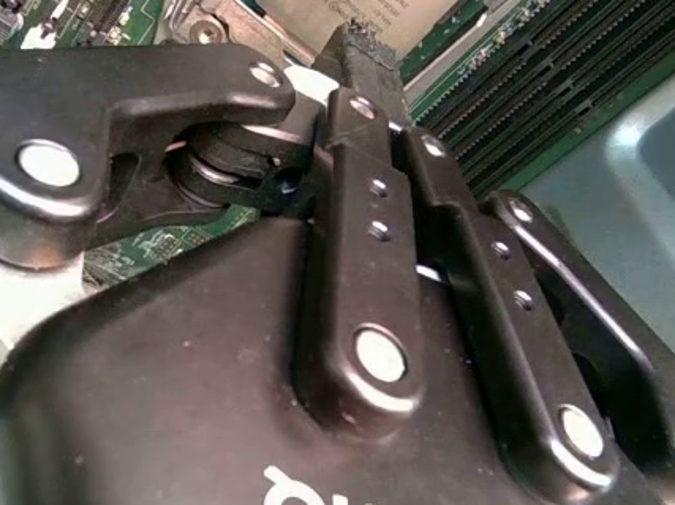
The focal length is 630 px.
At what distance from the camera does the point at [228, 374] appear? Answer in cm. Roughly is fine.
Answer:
Around 7 cm.
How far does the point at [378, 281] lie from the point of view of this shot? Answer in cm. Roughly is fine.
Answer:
Somewhere near 8 cm.
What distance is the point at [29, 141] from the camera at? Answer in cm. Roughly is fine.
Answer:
About 7 cm from the camera.
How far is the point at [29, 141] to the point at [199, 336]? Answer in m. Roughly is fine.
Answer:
Somewhere around 0.03 m.
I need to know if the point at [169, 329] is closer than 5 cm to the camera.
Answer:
no
